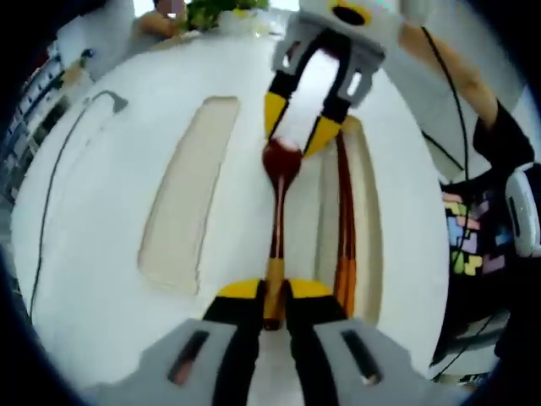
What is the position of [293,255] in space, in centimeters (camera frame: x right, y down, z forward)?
(1.4, 4.2, 13.3)

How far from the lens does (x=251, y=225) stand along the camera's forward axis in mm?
140

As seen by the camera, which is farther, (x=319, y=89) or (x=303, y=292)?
(x=319, y=89)

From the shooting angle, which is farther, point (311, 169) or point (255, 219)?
point (311, 169)

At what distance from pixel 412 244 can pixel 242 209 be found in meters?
0.186

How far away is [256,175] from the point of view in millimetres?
162

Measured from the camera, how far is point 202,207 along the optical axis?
0.461 ft

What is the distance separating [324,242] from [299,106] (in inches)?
7.45

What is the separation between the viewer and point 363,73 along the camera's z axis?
107mm

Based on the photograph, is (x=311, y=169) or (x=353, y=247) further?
(x=311, y=169)

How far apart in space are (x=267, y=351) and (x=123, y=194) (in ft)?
0.638

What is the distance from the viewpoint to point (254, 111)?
20.9 cm

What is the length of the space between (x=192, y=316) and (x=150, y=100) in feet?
1.067

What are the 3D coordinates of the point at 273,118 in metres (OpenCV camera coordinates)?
(-0.002, -0.075, 0.150)

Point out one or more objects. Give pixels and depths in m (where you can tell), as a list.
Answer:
- wooden spoon (278, 158): 0.156 m
- black cable (58, 160)
- beige cutlery case (371, 228): 0.147 m

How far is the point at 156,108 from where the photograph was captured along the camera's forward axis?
0.201 meters

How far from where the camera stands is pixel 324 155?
18.4 centimetres

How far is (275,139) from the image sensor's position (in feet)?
0.546
